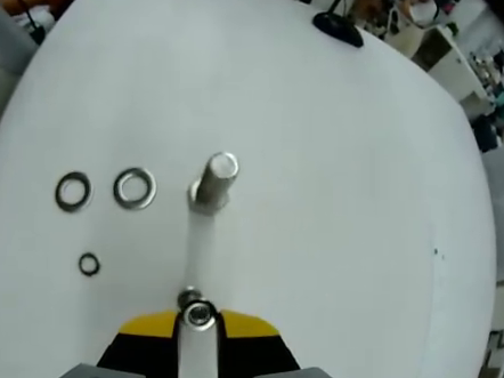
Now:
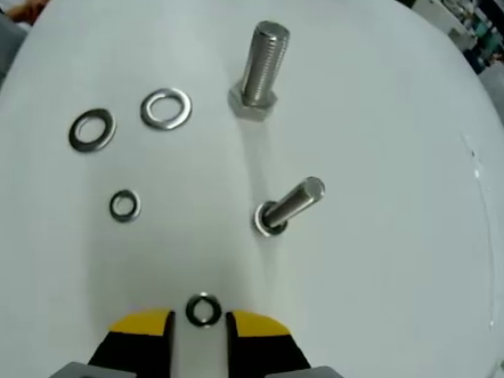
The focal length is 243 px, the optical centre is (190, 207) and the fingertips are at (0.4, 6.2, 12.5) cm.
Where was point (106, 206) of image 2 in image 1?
[76, 261]
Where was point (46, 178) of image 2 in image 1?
[33, 224]
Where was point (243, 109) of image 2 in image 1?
[196, 205]
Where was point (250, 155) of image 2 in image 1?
[192, 247]
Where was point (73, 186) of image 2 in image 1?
[54, 238]
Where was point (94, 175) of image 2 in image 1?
[70, 233]
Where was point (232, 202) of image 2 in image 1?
[168, 282]
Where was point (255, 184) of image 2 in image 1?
[189, 273]
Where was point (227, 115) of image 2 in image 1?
[183, 206]
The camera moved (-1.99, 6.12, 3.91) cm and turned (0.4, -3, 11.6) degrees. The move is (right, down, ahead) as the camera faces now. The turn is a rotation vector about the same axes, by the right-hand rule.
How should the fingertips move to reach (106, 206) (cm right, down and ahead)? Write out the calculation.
Same point in image 1: (76, 261)
Lens distortion: too large to triangulate
Depth by eye: about 13.9 cm
Right of the camera: about -5.0 cm
Down from the camera: about -0.1 cm
Offset = (right, down, depth) - fingertips = (-5.0, -0.1, 13.9) - (0.4, 6.2, 12.5) = (-5.4, -6.3, 1.4) cm
Is that point where the fingertips would close? no
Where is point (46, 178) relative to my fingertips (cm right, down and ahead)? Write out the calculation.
Same point in image 1: (33, 224)
Lens distortion: too large to triangulate
Depth by eye: about 14.5 cm
Right of the camera: about -9.9 cm
Down from the camera: about -2.0 cm
Offset = (right, down, depth) - fingertips = (-9.9, -2.0, 14.5) - (0.4, 6.2, 12.5) = (-10.3, -8.2, 2.0) cm
Is that point where the fingertips would close? no
